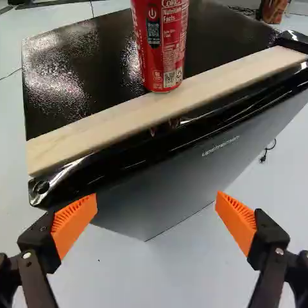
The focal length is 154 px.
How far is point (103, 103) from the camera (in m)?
0.214
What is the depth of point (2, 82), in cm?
166.0
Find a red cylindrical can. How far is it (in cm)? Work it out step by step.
Pixel: (160, 45)
Opposite edges: (138, 46), (185, 46)
Size in the image = 185 - 138 = 47 px
Actual size ≈ 5.3 cm
Distance = focal length · actual size / size in the image = 154 · 5.3 / 47 = 17.4 cm
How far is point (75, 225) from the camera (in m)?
0.137
